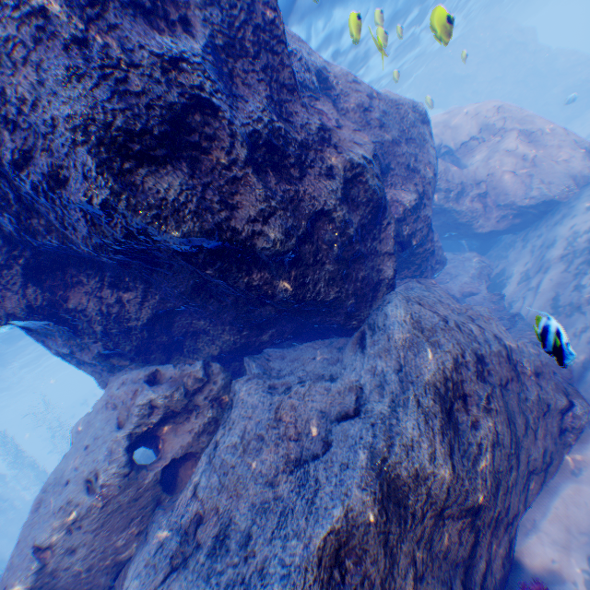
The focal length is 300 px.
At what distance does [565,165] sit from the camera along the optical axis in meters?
9.70

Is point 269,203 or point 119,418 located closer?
point 269,203

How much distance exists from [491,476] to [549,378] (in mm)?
2579

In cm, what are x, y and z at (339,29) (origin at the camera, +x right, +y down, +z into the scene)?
(220, -1303, 1450)

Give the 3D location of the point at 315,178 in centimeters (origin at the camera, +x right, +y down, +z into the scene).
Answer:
(28, -159, 401)

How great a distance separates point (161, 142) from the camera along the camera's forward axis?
2.80 m

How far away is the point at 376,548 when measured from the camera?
2.99 m

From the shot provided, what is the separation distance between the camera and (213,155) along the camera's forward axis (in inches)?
126

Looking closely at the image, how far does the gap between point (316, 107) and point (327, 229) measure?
9.63 ft

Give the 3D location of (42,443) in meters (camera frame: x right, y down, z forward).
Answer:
(-41.03, 24.23, 48.00)

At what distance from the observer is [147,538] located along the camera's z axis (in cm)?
423

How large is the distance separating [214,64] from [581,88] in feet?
115

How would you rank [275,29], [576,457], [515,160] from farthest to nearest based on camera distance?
[515,160] > [576,457] > [275,29]

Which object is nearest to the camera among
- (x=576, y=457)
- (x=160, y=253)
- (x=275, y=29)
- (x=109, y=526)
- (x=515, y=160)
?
(x=160, y=253)

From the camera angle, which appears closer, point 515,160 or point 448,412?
point 448,412

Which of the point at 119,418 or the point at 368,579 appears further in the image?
the point at 119,418

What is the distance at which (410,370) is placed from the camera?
4.11 m

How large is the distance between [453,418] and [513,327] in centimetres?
540

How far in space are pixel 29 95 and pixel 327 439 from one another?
4.58 m

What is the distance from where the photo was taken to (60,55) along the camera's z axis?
2.47 meters

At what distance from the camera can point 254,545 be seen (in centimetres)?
309

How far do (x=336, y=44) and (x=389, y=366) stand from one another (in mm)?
18256

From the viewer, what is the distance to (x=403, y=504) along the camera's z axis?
3.20 metres
